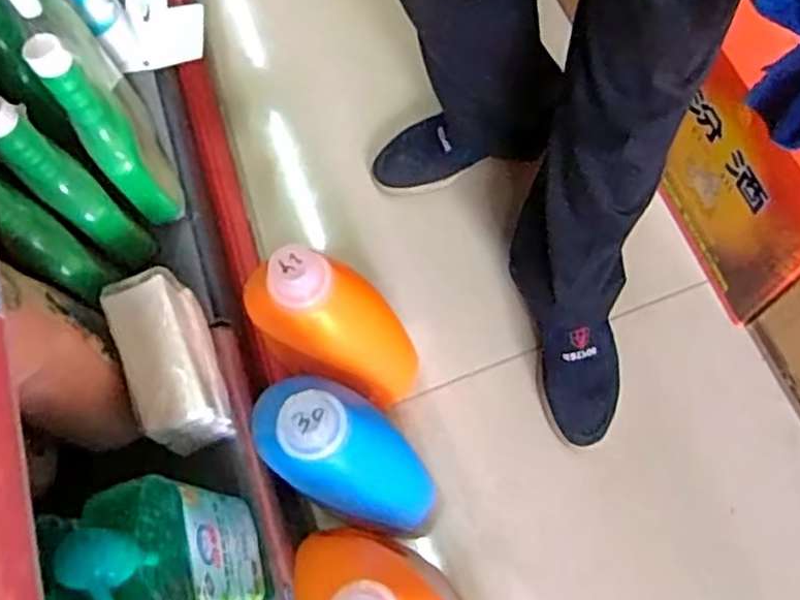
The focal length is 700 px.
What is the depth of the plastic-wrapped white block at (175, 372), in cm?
63.4
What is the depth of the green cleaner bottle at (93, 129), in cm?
67.0
